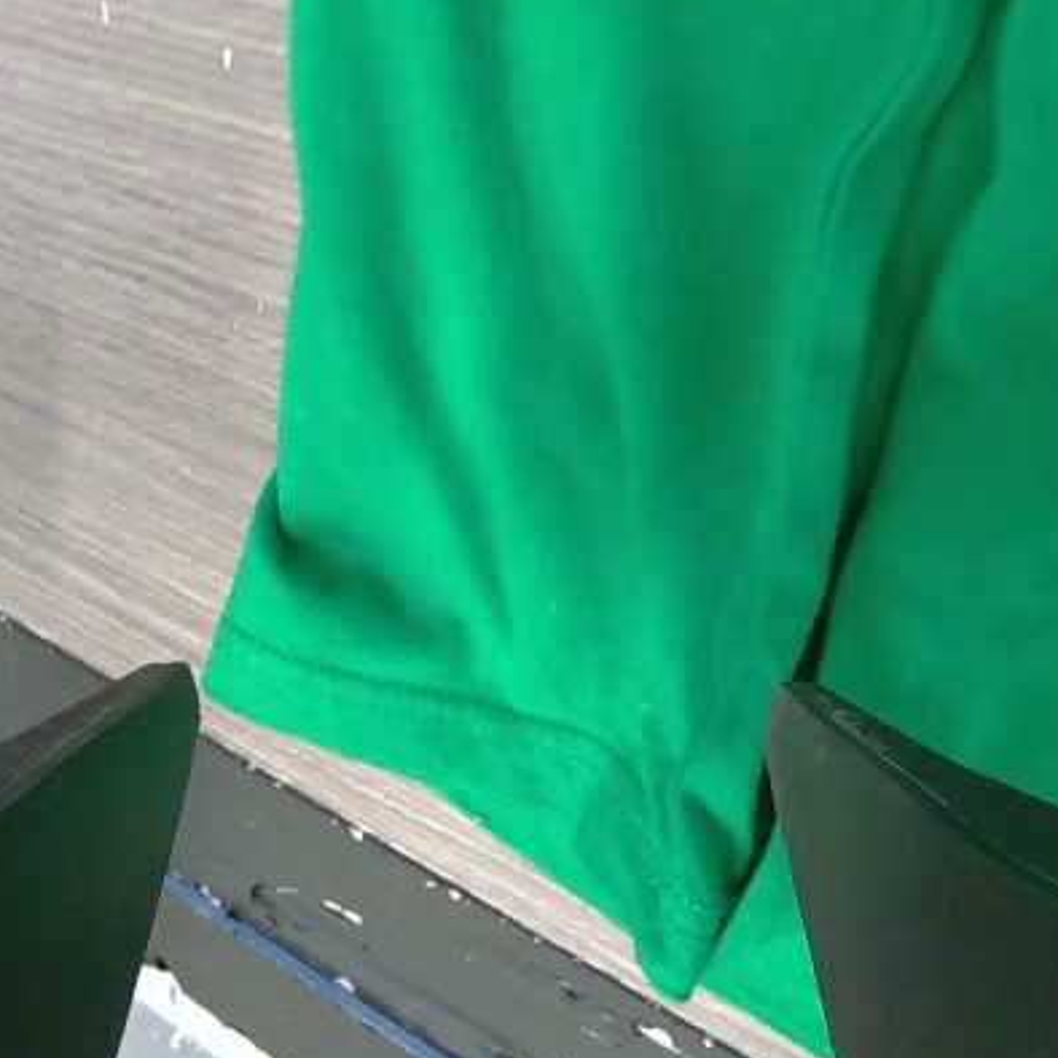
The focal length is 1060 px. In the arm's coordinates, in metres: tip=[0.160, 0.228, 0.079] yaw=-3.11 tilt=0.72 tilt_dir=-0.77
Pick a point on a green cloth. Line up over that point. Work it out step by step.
Green cloth: pixel (755, 277)
Spot straight below the gripper: (623, 587)
Gap right in the image ≈ 0.018 m
Gap up in the image ≈ 0.054 m
Image right, in the arm's axes = (cos(yaw), sin(yaw)) = (cos(-3.11), sin(-3.11)) = (-1.000, -0.032)
Image up, in the arm's axes = (-sin(yaw), cos(yaw)) = (0.032, -1.000)
Move = gap right · image right + gap up · image up = 0.018 · (-1.000, -0.032) + 0.054 · (0.032, -1.000) = (-0.016, -0.055) m
Goal = tip + move = (0.160, 0.228) + (-0.016, -0.055) = (0.144, 0.173) m
Length of the move = √((-0.016)² + (-0.055)²) = 0.057 m
Lined up already (within 0.02 m)? 0.057 ≥ 0.02, so no
